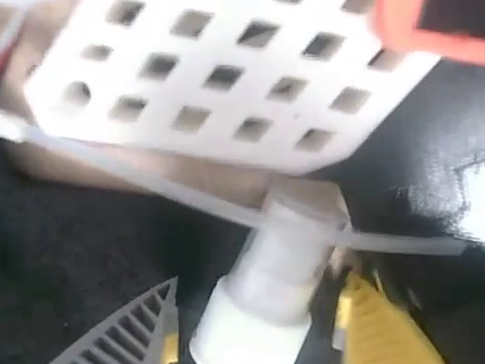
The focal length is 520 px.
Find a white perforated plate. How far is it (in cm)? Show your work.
Position in the image: (247, 60)
Edges: (41, 64), (433, 64)
Size in the image = 433 - 41 = 392 px
Real size: about 7.1 cm
Distance from the camera = focal length * real size / size in the image = 520 * 7.1 / 392 = 9.4 cm
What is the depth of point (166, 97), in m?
0.096
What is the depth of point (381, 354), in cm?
10.0
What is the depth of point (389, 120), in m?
0.113
